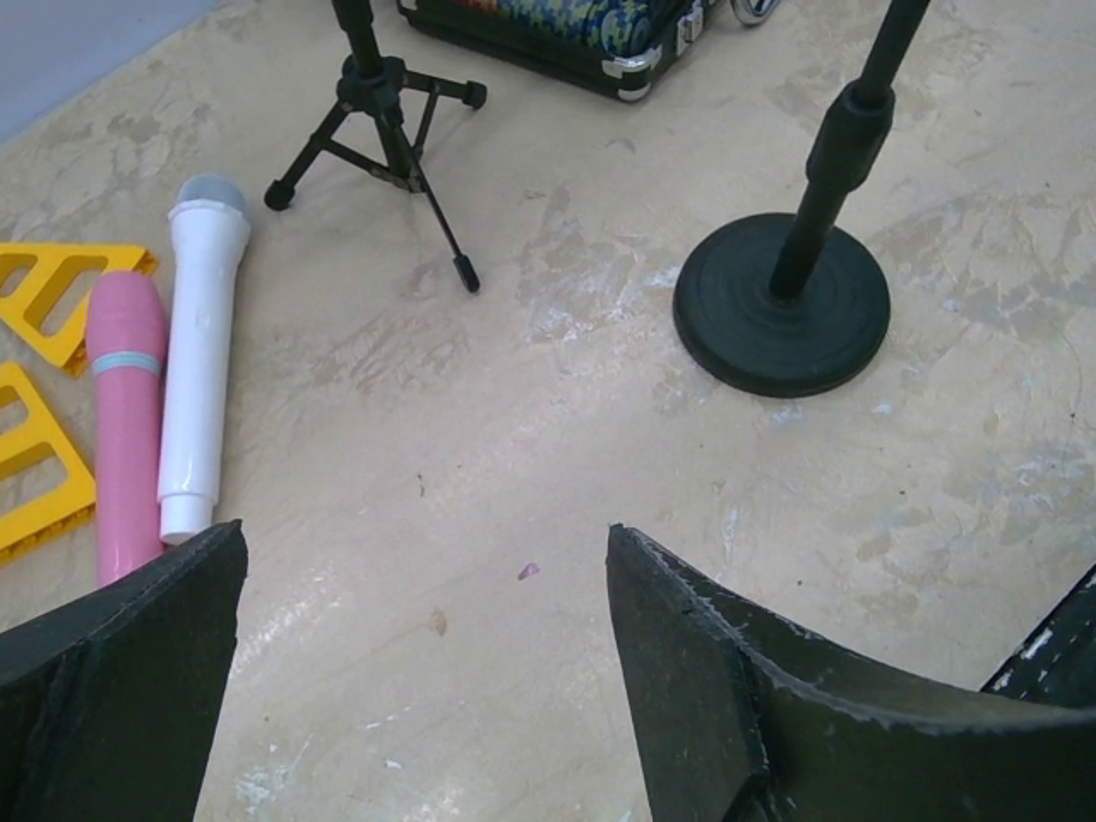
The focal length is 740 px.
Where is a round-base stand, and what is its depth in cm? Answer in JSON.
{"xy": [778, 346], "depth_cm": 38.1}
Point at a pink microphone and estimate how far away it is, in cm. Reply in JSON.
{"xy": [124, 312], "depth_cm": 42.6}
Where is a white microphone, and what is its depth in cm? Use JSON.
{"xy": [209, 214], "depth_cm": 44.5}
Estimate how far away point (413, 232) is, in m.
0.47
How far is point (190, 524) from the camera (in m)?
0.38
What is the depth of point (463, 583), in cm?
36.5
